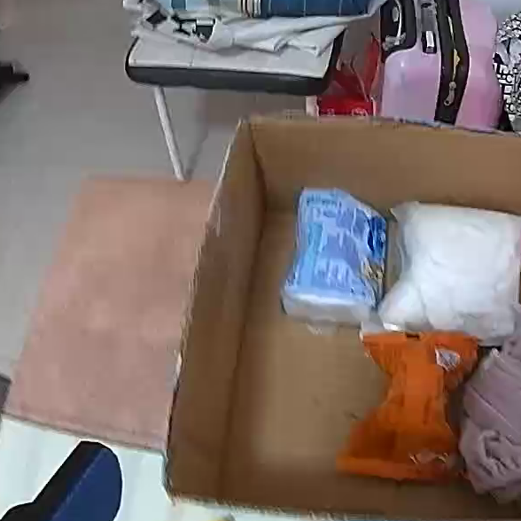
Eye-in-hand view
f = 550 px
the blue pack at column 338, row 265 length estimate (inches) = 3.9
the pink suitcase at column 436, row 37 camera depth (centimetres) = 90.5
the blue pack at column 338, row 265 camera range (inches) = 14.8
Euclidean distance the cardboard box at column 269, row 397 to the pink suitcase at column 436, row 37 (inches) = 30.6
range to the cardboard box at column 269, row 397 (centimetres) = 37.2
